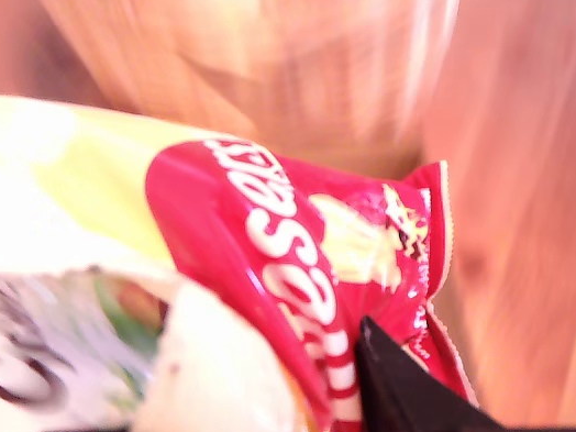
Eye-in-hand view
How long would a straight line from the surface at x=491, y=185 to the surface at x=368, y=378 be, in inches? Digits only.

8.1

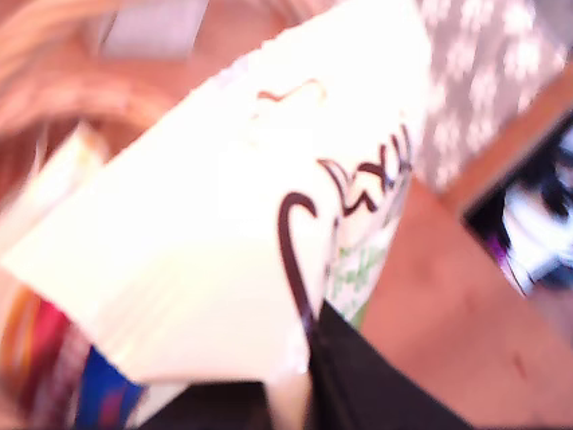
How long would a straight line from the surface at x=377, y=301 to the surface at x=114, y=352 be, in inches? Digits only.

16.6

